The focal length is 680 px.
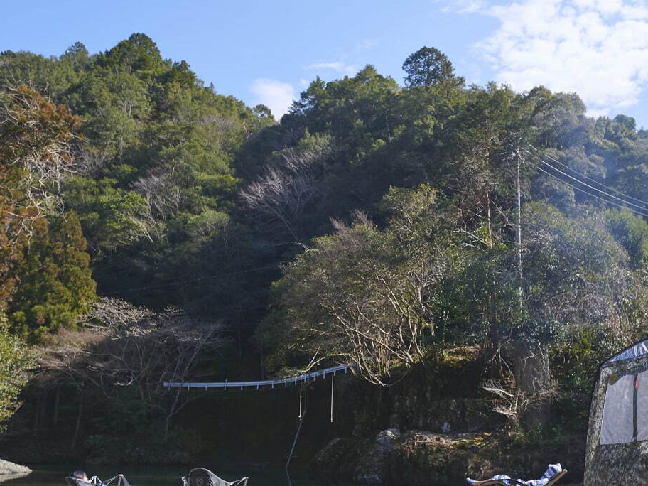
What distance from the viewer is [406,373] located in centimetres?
1885

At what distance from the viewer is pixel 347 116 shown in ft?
116

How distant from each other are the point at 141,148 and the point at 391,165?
52.6 feet

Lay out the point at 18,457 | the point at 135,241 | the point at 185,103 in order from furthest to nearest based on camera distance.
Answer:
the point at 185,103 > the point at 135,241 > the point at 18,457

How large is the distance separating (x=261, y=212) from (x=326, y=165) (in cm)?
379

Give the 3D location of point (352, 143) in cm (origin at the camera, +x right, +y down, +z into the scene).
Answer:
(137, -460, 3185)

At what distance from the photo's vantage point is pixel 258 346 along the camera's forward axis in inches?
1070

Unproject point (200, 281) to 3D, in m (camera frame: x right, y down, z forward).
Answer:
(-5.18, 1.66, 29.66)

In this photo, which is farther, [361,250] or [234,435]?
[234,435]

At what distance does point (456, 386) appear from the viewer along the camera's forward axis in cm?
1793

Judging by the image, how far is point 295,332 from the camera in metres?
22.1

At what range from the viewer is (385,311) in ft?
61.5

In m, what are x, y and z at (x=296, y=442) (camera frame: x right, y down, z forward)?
(-0.96, 7.14, 24.45)

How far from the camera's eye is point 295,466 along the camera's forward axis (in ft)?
76.7

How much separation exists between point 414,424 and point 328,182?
50.7 feet

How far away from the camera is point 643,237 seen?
63.9 ft

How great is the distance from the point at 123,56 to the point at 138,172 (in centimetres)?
1999

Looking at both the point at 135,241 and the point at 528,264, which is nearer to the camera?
the point at 528,264

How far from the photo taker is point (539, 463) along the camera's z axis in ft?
47.2

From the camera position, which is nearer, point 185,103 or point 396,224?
point 396,224

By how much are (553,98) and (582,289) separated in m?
12.4

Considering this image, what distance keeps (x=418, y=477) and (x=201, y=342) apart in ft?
41.2

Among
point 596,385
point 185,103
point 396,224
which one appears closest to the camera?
point 596,385
